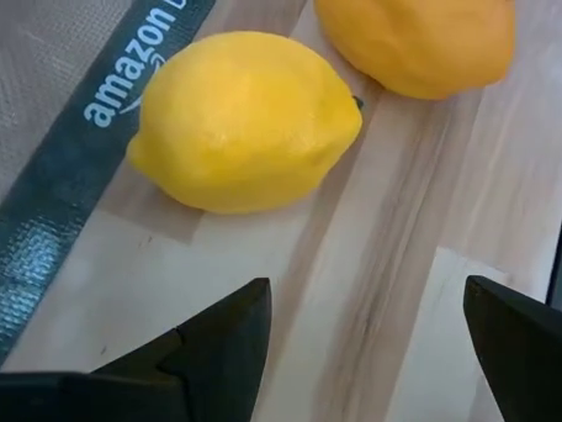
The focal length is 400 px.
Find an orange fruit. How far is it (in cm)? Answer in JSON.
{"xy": [419, 45], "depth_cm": 13.2}
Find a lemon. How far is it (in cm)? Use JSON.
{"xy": [242, 117], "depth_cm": 10.3}
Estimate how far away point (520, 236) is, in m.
0.170
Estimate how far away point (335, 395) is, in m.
0.139
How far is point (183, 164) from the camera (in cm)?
10.3
